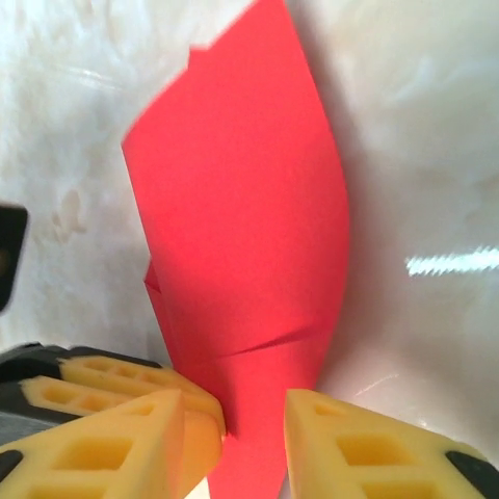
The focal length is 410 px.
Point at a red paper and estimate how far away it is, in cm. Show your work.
Location: (234, 165)
Edge pixels: (213, 46), (284, 465)
Apparent size = √((284 - 213)² + (465 - 46)²) = 425 px
Real size ≈ 13.6 cm
Distance = focal length · real size / apparent size = 410 · 13.6 / 425 = 13.1 cm
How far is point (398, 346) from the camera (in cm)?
10.3
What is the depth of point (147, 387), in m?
0.138
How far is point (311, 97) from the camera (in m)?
0.114
